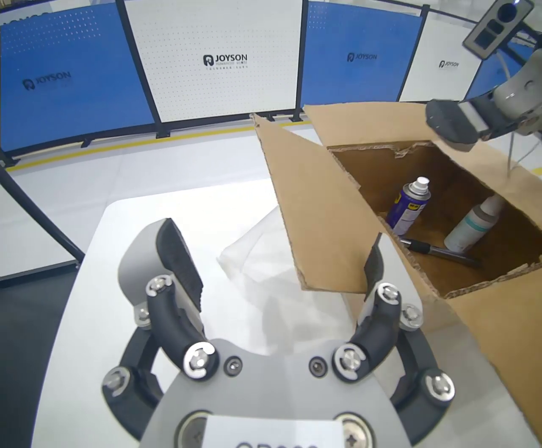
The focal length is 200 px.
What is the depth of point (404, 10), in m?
1.93
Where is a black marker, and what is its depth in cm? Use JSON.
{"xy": [440, 253], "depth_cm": 34.0}
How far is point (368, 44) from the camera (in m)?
2.08
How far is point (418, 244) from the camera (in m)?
0.35
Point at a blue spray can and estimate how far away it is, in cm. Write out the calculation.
Position in the image: (413, 202)
Edge pixels: (398, 196), (420, 212)
Span in the image = √((420 − 398)² + (212 − 196)²) = 27 px
Actual span ≈ 4.3 cm
Distance from the camera = focal length × actual span ÷ span in the image = 200 × 4.3 ÷ 27 = 31.9 cm
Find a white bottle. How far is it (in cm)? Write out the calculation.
Position in the image: (473, 227)
Edge pixels: (466, 214), (485, 234)
Span in the image = √((485 − 466)² + (234 − 214)²) = 28 px
Actual span ≈ 4.1 cm
Distance from the camera = focal length × actual span ÷ span in the image = 200 × 4.1 ÷ 28 = 29.3 cm
